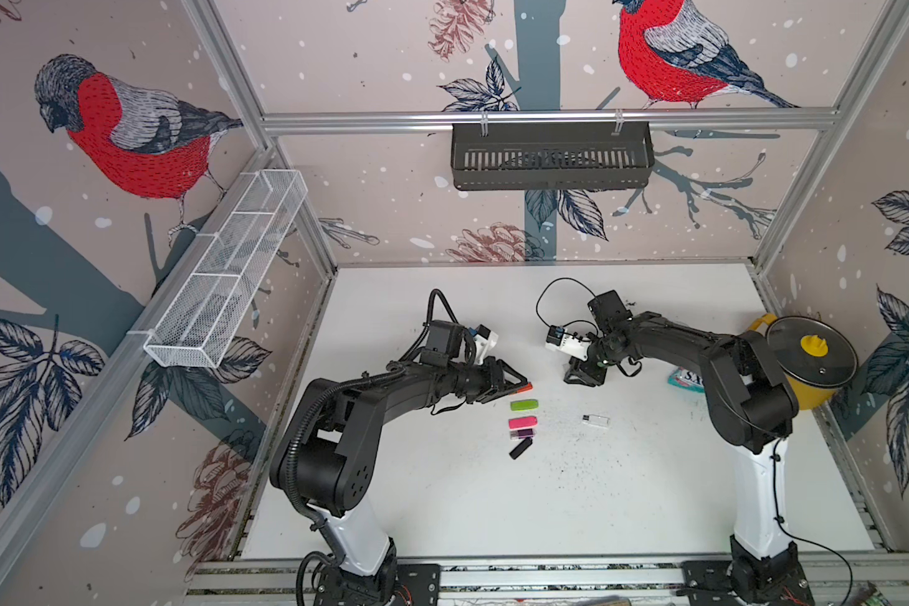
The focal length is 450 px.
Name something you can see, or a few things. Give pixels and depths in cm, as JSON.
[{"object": "black usb drive", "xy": [519, 449], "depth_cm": 90.0}, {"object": "pink usb drive", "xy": [514, 423], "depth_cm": 93.9}, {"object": "purple candy bar pack", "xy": [871, 602], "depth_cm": 71.9}, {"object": "black wire basket", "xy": [485, 156], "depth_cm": 96.0}, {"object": "white wire shelf", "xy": [192, 338], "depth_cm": 70.0}]
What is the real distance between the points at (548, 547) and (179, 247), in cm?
80.9
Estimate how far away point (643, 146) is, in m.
0.947
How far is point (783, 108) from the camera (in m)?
0.949
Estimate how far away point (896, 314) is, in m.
0.789
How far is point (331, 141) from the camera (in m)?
1.006
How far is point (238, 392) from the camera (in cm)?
89.3
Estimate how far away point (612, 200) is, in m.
1.140
